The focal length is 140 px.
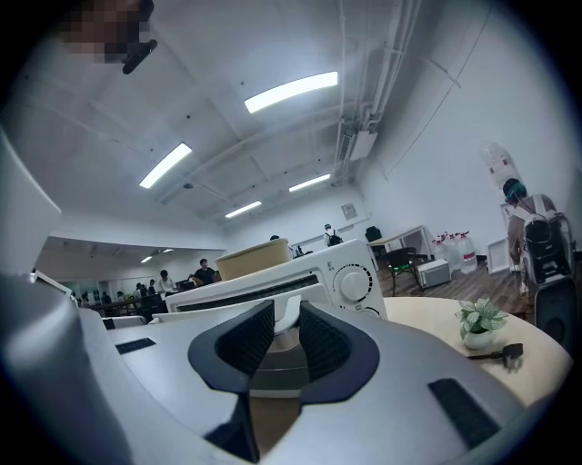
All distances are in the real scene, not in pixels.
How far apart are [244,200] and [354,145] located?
3477mm

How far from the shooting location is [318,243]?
4.47m

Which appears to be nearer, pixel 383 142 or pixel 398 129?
pixel 398 129

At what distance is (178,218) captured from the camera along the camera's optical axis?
3368 millimetres

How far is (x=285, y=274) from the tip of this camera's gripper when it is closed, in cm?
8.3

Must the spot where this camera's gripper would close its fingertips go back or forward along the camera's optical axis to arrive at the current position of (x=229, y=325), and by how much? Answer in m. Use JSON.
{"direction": "back", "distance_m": 0.041}

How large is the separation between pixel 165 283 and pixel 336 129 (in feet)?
19.05

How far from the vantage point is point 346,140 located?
2.45 m

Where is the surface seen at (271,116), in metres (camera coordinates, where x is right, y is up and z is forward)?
(-0.291, 2.084, 2.009)

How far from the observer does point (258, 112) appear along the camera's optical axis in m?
1.87

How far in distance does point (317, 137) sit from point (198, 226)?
4.30m

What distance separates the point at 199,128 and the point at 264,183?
2311mm

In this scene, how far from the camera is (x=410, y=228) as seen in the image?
239.1 cm

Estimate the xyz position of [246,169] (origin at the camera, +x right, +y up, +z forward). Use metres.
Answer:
(-1.022, 1.609, 3.185)

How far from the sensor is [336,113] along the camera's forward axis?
6.991 feet

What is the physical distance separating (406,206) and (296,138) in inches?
111.88

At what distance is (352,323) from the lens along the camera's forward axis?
0.07 m

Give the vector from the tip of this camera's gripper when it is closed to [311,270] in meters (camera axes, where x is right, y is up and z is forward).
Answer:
(0.039, 0.003, 0.078)

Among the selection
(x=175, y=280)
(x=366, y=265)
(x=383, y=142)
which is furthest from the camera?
(x=175, y=280)

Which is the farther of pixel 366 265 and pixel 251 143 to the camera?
pixel 251 143

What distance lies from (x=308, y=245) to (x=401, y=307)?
165.36 inches

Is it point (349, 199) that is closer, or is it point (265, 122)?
point (265, 122)

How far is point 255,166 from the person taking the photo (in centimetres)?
318.8

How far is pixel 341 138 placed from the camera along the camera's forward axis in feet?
8.17

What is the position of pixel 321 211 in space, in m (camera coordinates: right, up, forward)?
(1.135, 0.764, 4.556)

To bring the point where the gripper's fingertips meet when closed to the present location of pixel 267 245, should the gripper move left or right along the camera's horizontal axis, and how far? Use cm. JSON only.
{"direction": "left", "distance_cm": 3.0}

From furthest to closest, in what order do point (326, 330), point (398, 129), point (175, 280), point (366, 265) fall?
point (175, 280), point (398, 129), point (366, 265), point (326, 330)
